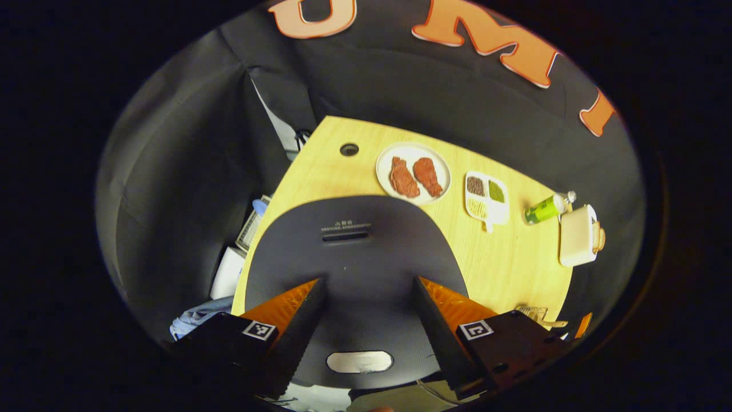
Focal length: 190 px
Give me the range from the camera to the spot at 307,270. -> 0.176 m
Work out how far the spot at 219,249 is from the camera's viewpoint. -> 0.744 m
Checking: how far is the spot at 454,281 from my camera right now? -> 0.159 m
How distant is the spot at 357,169 from the spot at 277,155? -> 0.833 m
Need the farther of the spot at 510,130 and the spot at 277,155 from the camera. -> the spot at 277,155
Now find how far the spot at 219,249 is from the spot at 454,281. -> 1.082 m
Is it the case that the spot at 357,169 is closer to the camera than the spot at 497,320? Write 1 for yes and 0 for no. -> 0
